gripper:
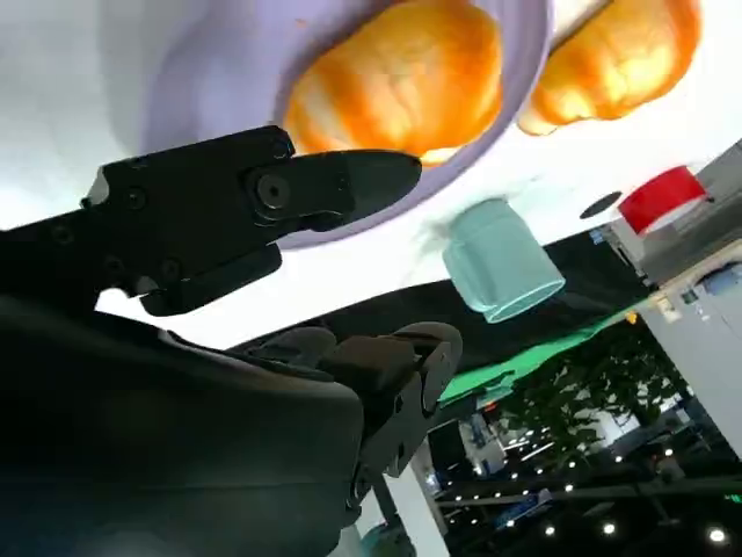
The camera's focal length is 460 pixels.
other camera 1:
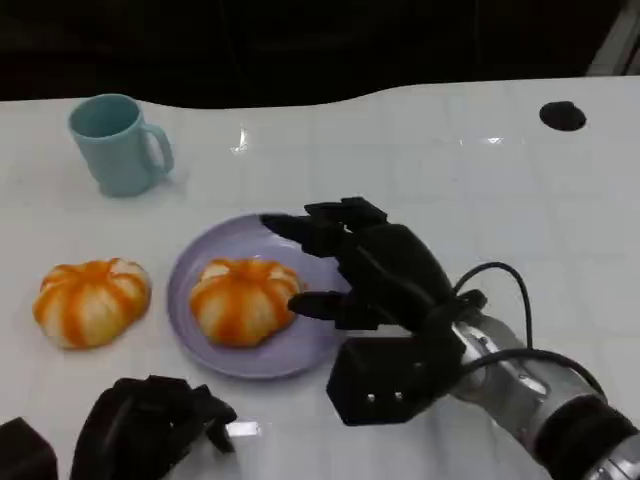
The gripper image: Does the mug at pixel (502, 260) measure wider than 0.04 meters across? Yep
